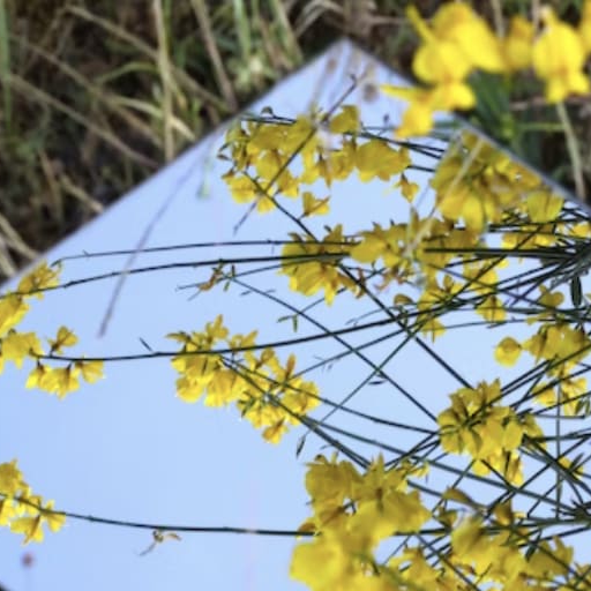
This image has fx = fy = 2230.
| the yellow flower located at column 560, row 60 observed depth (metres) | 0.567 |
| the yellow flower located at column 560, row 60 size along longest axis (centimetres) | 2.3 |
